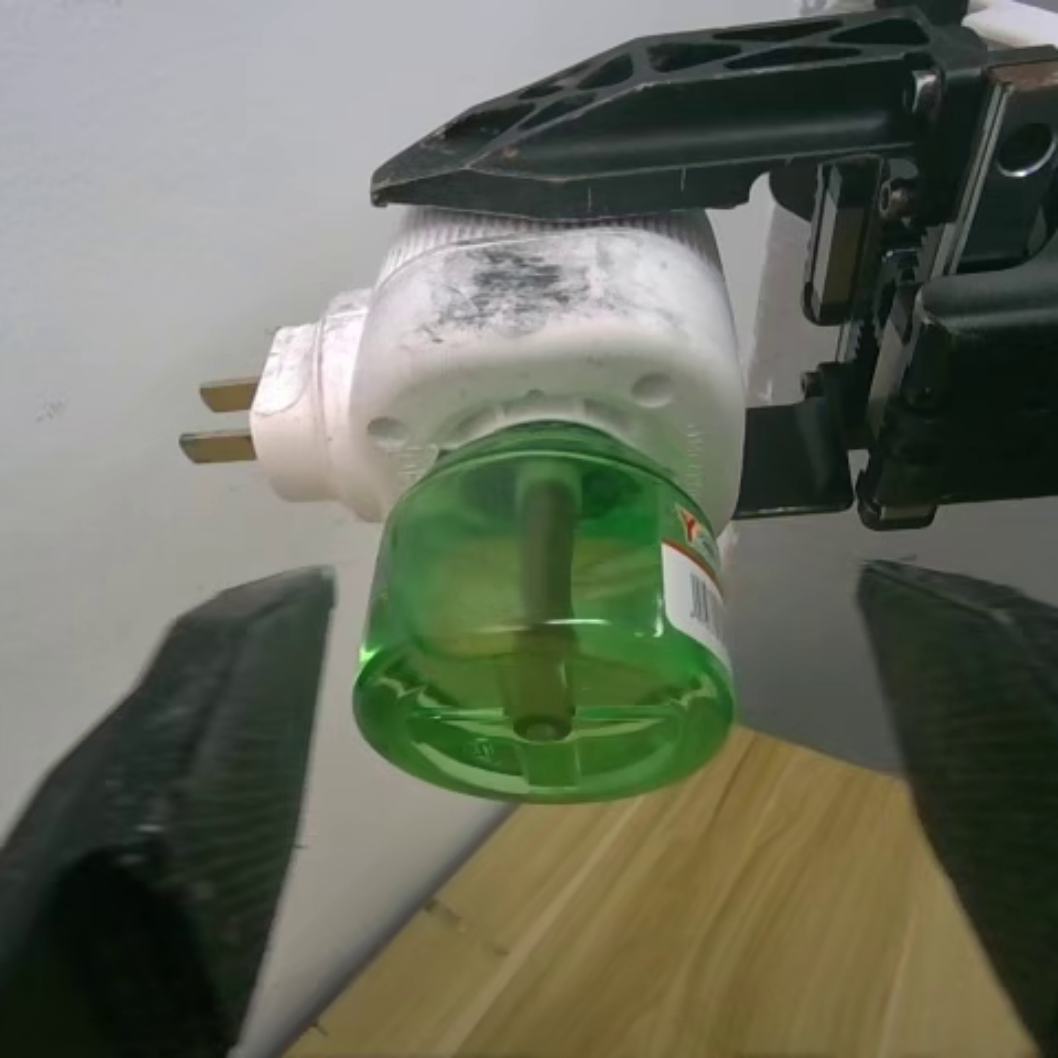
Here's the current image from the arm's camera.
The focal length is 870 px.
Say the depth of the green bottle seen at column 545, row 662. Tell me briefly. The green bottle seen at column 545, row 662 sits about 8.8 cm away.
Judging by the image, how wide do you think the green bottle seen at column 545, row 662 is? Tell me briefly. The green bottle seen at column 545, row 662: about 3.9 cm.
